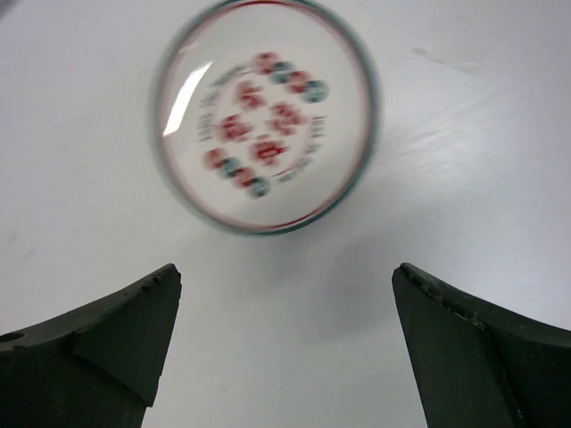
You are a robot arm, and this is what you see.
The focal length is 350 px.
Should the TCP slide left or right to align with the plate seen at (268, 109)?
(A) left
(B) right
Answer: A
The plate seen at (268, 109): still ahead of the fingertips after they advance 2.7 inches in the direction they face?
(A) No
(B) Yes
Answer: B
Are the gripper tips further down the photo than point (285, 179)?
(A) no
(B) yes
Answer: B
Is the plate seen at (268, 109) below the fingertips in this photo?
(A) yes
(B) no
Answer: B
